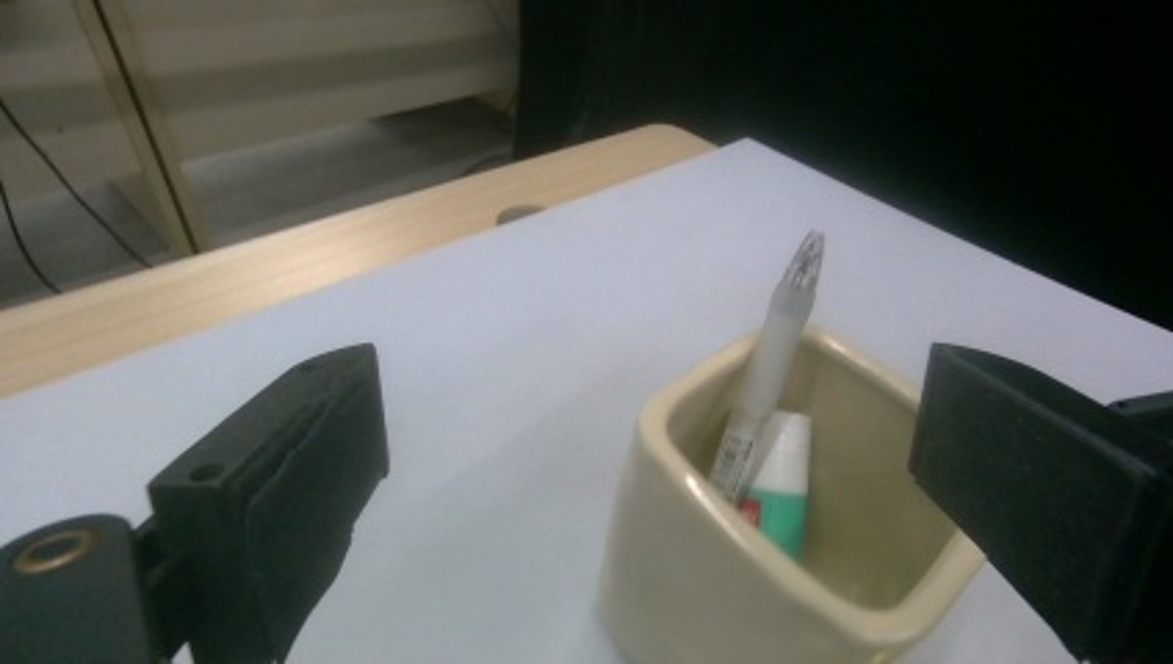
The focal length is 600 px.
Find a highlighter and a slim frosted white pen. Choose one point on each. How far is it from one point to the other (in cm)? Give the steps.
Highlighter: pixel (770, 504), depth ≈ 18.5 cm
Slim frosted white pen: pixel (792, 302), depth ≈ 17.0 cm
Gap across the image ≈ 6.2 cm
Depth gap = 18.5 − 17.0 = 1.5 cm
Distance = √(gap across the image² + depth gap²) = √(6.2² + 1.5²) = 6.4 cm
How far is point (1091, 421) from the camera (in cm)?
6.7
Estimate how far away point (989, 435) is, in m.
0.08
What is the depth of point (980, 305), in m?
0.41
